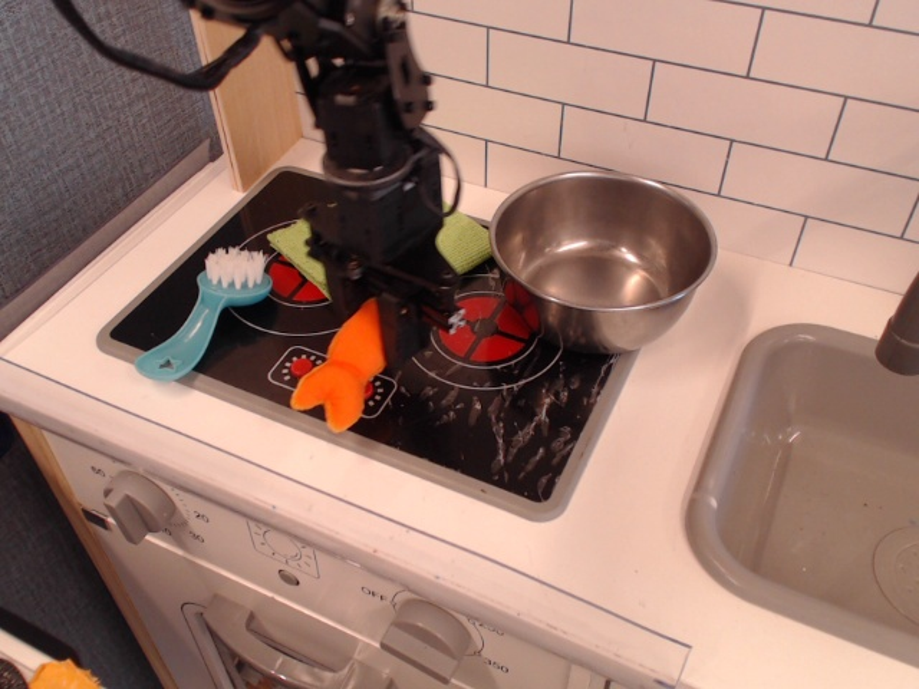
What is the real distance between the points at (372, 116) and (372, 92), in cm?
1.0
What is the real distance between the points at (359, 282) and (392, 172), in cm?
7.8
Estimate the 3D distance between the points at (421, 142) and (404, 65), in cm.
4.5
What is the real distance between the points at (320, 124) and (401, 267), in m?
0.072
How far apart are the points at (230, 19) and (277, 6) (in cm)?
4.7
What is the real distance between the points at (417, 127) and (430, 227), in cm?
5.6
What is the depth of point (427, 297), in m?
0.411
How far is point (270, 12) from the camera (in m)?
0.265
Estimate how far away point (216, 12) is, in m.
0.296
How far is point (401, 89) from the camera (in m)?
0.354
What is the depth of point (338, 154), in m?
0.376
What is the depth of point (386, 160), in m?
0.373
